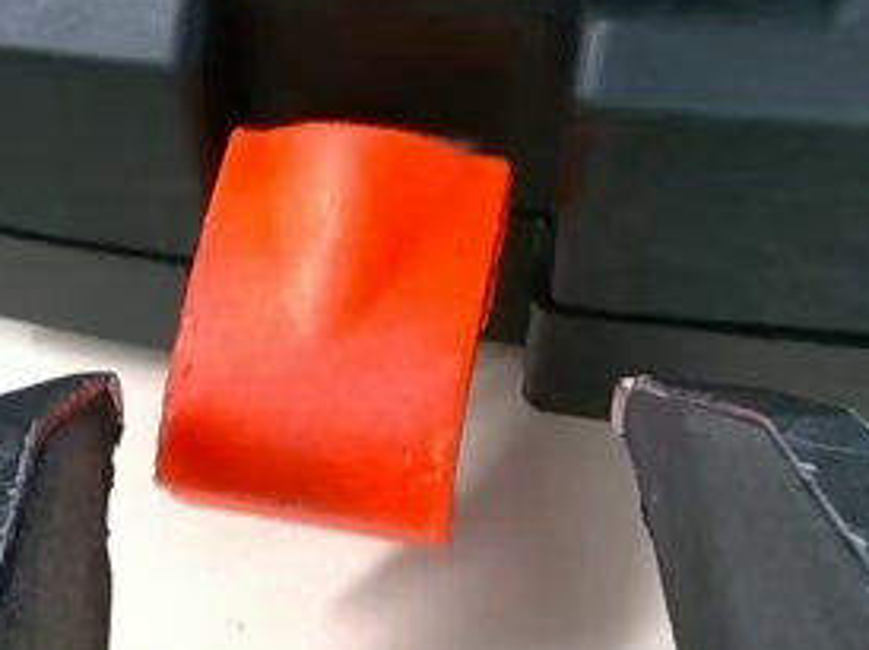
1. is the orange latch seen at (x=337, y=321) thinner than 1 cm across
no
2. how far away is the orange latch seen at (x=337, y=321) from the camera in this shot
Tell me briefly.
11.8 cm from the camera.
